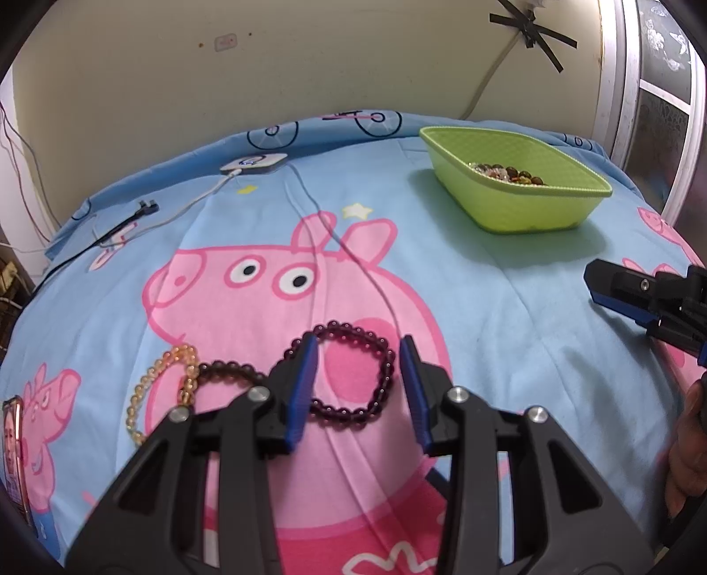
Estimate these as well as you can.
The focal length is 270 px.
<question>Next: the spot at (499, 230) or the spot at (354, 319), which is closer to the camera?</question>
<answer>The spot at (354, 319).</answer>
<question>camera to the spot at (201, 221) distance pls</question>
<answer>Approx. 24.9 cm.</answer>
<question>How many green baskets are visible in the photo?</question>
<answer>There is one green basket.</answer>
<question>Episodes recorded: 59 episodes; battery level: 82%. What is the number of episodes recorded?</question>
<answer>59 episodes.</answer>
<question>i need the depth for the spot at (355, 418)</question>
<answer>Approx. 11.1 cm.</answer>
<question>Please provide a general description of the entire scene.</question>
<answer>A surface is covered with a light blue cloth printed with pink cartoon pigs, and beaded loops in dark and amber tones lie on it in front of an open black and blue gripper. A green container holding small beads stands towards the back right, with cables at the back left and a pale wall behind. Part of a second black gripper and a hand are visible at the right edge.</answer>
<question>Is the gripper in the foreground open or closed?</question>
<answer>The gripper in the foreground is open.</answer>
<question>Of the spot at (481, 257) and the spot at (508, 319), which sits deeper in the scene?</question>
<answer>The spot at (481, 257).</answer>
